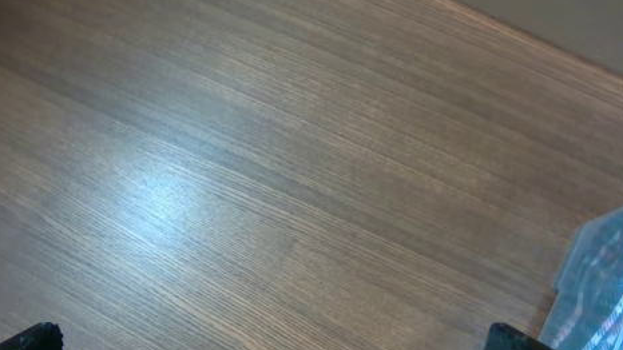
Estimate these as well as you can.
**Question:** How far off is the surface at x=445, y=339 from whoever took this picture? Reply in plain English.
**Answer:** The distance from the camera to the surface at x=445, y=339 comes out to 35.2 cm.

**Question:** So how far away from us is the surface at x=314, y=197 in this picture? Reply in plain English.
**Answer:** The distance from the camera to the surface at x=314, y=197 is 38.0 cm.

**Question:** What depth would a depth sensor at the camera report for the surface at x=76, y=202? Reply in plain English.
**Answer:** Measured from the camera, the surface at x=76, y=202 is 36.4 cm away.

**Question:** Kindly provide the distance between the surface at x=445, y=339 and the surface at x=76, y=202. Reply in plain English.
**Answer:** The segment joining the surface at x=445, y=339 and the surface at x=76, y=202 has a length of 33.2 cm.

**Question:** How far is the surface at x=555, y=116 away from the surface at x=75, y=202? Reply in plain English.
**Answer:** distance from the surface at x=555, y=116 to the surface at x=75, y=202 is roughly 44.0 cm

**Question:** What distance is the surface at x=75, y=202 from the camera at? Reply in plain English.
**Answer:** Judging by eye, the surface at x=75, y=202 is 36.4 cm from the camera.

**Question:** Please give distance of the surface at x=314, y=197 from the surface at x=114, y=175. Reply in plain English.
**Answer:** The distance from the surface at x=314, y=197 to the surface at x=114, y=175 is 17.9 cm.

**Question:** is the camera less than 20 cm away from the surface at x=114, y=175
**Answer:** nope

